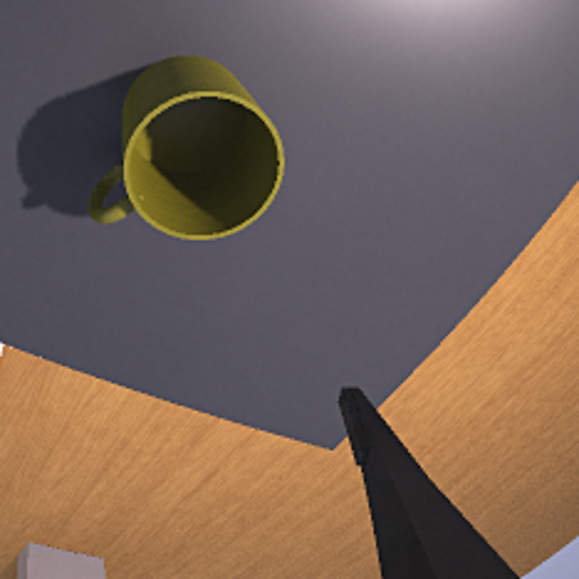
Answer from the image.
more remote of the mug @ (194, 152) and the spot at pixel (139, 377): spot at pixel (139, 377)
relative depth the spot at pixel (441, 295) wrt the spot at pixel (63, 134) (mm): 193
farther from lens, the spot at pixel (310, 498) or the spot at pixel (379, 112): spot at pixel (310, 498)
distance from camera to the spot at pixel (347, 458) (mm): 1984
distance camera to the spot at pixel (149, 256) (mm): 426
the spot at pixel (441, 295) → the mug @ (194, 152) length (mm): 293
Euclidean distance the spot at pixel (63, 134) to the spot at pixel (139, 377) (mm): 245
